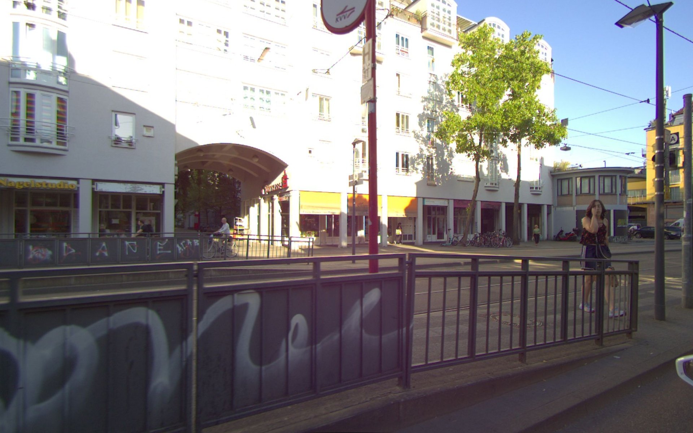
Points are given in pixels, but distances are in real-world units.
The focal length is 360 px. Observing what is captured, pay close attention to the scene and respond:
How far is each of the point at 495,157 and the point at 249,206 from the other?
21.5m

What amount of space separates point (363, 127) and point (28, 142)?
18.3 meters

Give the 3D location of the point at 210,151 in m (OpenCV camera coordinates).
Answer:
(-8.74, -4.10, 22.41)

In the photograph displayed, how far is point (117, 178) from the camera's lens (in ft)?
54.7

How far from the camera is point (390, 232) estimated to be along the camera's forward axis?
29.0 metres

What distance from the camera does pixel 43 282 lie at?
7.85 meters

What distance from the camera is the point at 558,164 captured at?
3996 cm

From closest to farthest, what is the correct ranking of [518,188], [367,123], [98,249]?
[367,123] → [98,249] → [518,188]

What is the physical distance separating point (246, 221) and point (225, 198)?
6026mm

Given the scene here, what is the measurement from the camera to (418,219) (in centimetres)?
2655

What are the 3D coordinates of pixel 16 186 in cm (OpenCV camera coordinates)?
(-1400, -132, 1493)

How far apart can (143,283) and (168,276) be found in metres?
0.59

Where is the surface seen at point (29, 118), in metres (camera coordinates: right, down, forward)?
(-13.46, -4.08, 14.97)

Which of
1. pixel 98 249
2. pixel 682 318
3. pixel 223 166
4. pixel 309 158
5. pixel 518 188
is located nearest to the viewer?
pixel 682 318

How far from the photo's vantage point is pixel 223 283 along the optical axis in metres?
9.20

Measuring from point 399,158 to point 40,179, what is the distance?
20251 mm

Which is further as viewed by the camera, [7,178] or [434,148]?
[434,148]

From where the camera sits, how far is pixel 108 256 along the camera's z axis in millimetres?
10066

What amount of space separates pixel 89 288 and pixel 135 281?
90 centimetres

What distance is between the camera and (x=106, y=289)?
322 inches

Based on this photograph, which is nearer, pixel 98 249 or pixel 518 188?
pixel 98 249

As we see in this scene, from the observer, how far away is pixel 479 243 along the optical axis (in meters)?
26.1

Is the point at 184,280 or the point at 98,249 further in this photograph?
the point at 98,249
